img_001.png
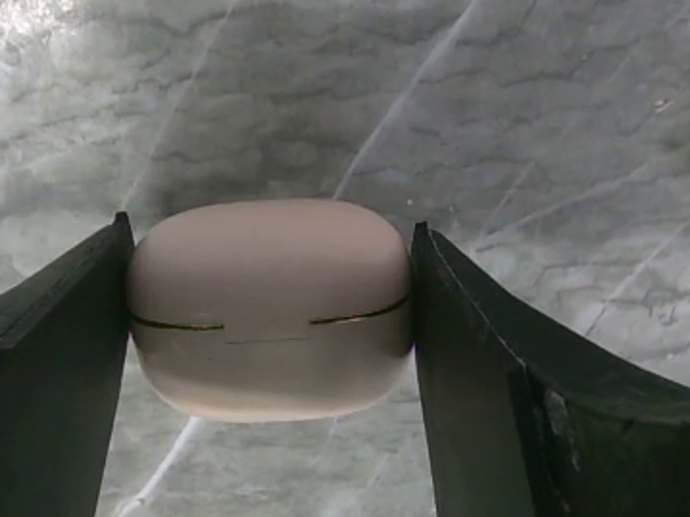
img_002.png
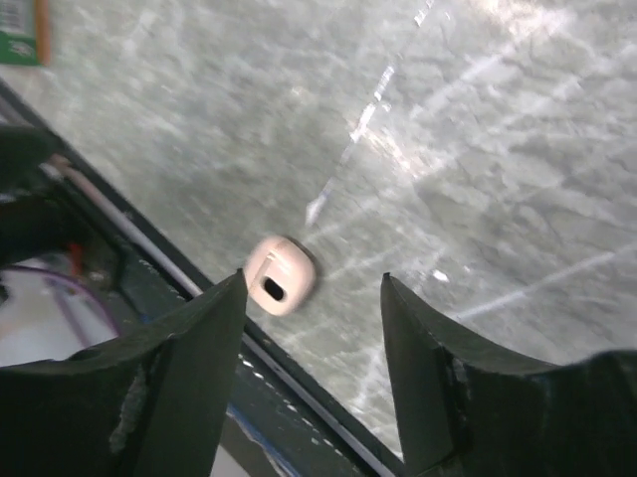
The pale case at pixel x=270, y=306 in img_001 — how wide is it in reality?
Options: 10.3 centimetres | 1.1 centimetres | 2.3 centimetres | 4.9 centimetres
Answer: 4.9 centimetres
